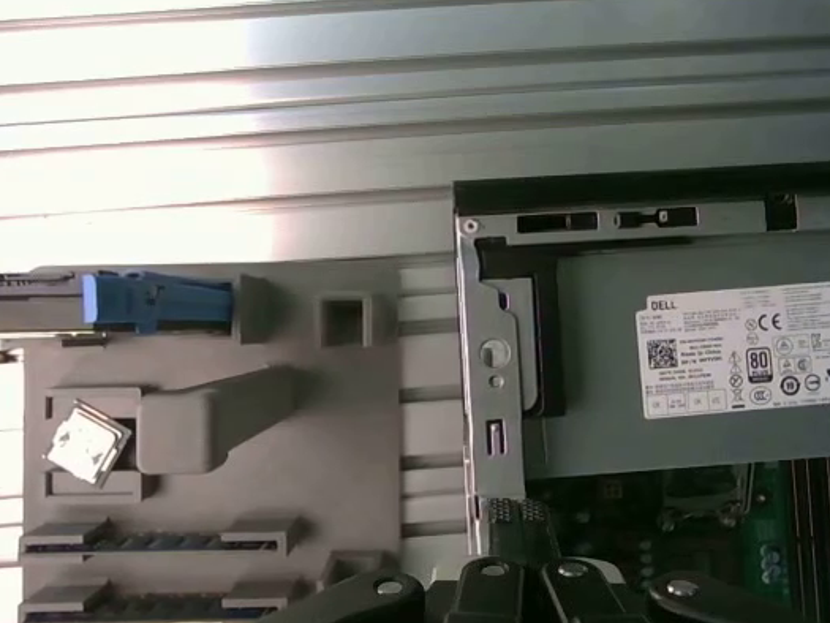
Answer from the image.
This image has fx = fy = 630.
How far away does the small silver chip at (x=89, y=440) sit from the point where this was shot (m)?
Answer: The camera is 0.348 m from the small silver chip at (x=89, y=440).
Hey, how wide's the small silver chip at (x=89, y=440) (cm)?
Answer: It's about 3.7 cm across.
